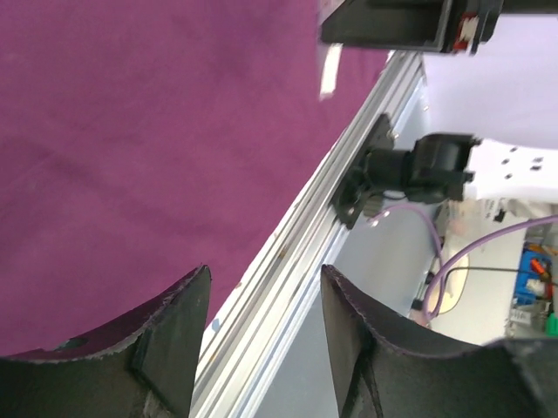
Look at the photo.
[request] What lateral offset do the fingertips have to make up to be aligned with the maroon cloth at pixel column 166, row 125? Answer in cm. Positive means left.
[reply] 7.9
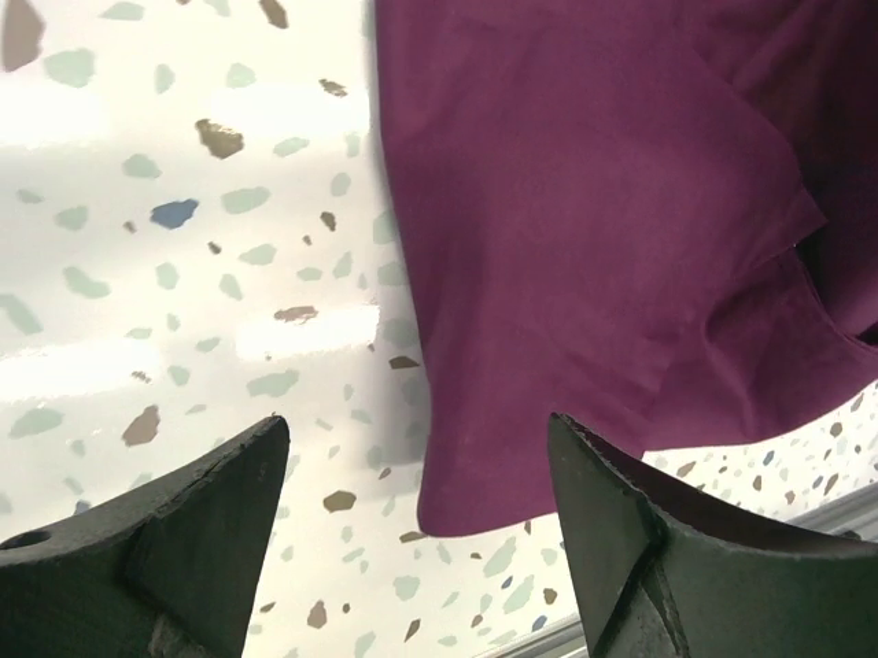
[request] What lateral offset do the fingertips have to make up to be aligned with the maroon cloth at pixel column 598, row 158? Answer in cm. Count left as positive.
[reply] -8.6
